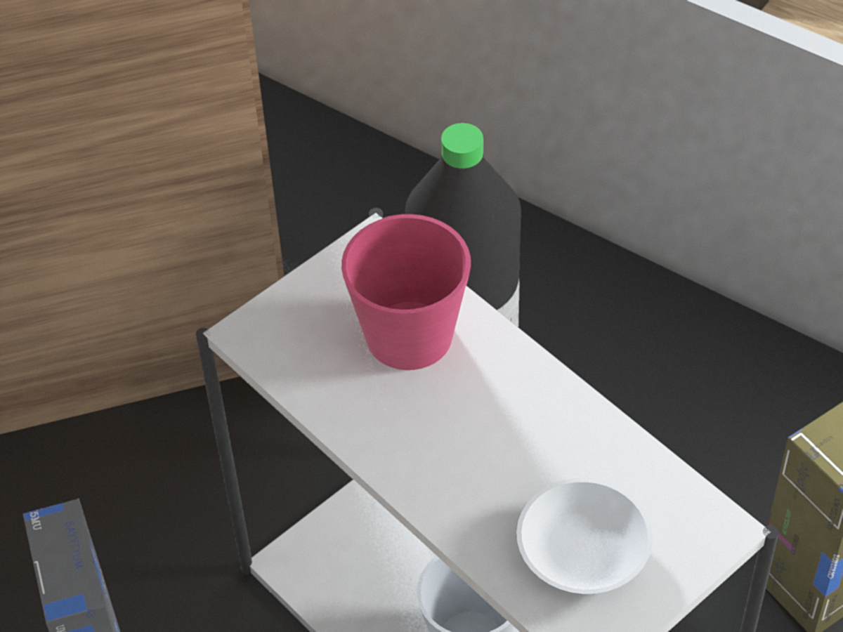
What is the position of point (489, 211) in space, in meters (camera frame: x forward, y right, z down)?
(1.369, 0.050, -0.077)

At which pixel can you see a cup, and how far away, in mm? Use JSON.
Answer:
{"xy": [407, 280], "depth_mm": 1236}

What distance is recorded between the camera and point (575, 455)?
3.845 ft

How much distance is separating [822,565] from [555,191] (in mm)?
482

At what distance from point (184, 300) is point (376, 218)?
0.870ft

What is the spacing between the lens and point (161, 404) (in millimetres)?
1584

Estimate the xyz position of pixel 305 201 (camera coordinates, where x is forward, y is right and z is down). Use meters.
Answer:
(1.727, -0.108, -0.107)

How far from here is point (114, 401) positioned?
1579 millimetres

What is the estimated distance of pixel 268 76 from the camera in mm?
1845

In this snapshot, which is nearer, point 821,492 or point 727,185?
point 821,492

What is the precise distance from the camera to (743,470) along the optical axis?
5.013ft

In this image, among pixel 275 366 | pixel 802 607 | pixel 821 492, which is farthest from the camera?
pixel 802 607

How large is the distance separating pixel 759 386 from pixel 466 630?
35.0cm

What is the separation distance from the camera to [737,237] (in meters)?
1.590

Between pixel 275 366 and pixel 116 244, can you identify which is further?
pixel 116 244

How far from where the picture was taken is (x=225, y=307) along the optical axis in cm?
152.6

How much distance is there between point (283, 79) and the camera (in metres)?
1.832

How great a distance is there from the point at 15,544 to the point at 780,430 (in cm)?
63.9
